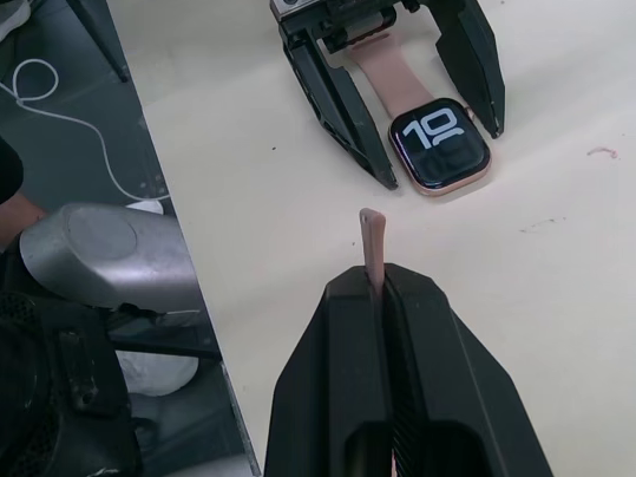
(1) Find the depth of the loose salmon-pink strap at (x=372, y=239). Answer in millimeters. Use a full sentence.
Solution: By my estimate, the loose salmon-pink strap at (x=372, y=239) is 90 mm from the camera.
(2) So how far away from us is the spot at pixel (x=250, y=379) in this picture in millimeters? Use a full sentence.
Solution: The spot at pixel (x=250, y=379) is at a depth of 176 mm.
(3) The spot at pixel (x=263, y=306): less than 300 mm from camera?
Solution: yep
(4) Estimate the camera's range to the spot at pixel (x=48, y=345). Answer in millimeters. Use a full sentence.
Solution: The camera's distance to the spot at pixel (x=48, y=345) comes out to 270 mm.
(5) Checking: how far is the spot at pixel (x=250, y=379) from the loose salmon-pink strap at (x=372, y=239) in millimeters? Use a full sentence.
Solution: distance from the spot at pixel (x=250, y=379) to the loose salmon-pink strap at (x=372, y=239) is roughly 107 mm
